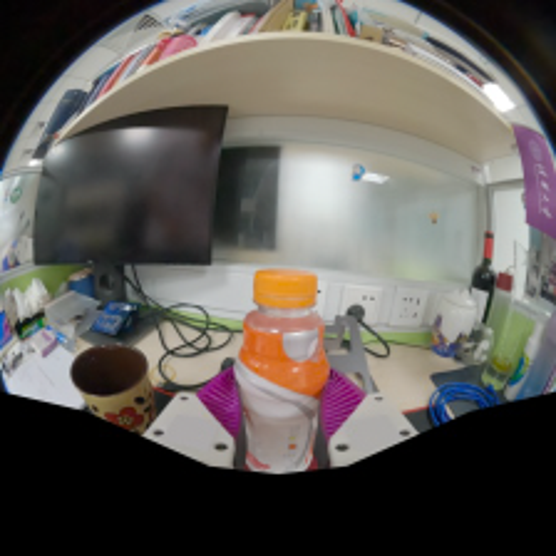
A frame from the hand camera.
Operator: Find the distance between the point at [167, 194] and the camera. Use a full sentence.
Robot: The camera depth at the point at [167, 194] is 33.3 centimeters.
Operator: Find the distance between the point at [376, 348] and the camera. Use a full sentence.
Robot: The camera depth at the point at [376, 348] is 39.7 centimeters.
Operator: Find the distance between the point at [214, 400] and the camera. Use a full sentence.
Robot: The camera depth at the point at [214, 400] is 9.1 centimeters.
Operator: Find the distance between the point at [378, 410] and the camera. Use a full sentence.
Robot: The camera depth at the point at [378, 410] is 7.6 centimeters.
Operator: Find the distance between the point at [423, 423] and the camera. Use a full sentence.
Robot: The camera depth at the point at [423, 423] is 18.5 centimeters.
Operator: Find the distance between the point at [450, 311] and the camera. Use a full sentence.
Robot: The camera depth at the point at [450, 311] is 30.5 centimeters.
